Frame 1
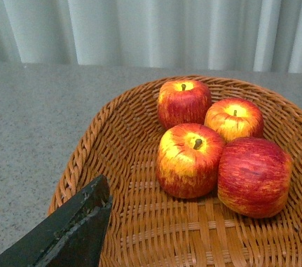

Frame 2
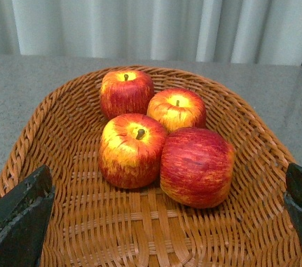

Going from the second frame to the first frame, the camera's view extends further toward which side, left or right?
left
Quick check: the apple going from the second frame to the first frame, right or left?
right
